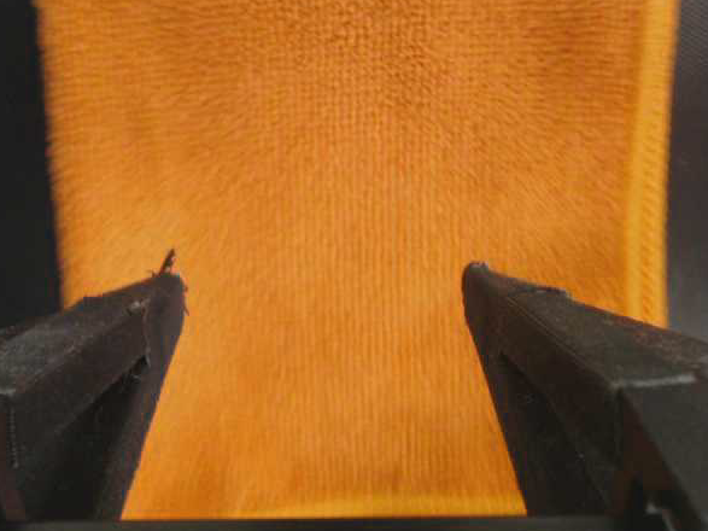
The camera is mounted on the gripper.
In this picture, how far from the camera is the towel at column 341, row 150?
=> It's roughly 18.9 cm from the lens.
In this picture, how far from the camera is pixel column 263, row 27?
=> It's roughly 18.4 cm from the lens.
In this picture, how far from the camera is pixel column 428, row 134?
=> It's roughly 18.8 cm from the lens.
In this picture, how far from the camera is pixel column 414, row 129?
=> It's roughly 18.7 cm from the lens.
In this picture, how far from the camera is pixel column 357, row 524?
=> It's roughly 7.9 cm from the lens.
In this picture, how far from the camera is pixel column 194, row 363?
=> It's roughly 20.0 cm from the lens.
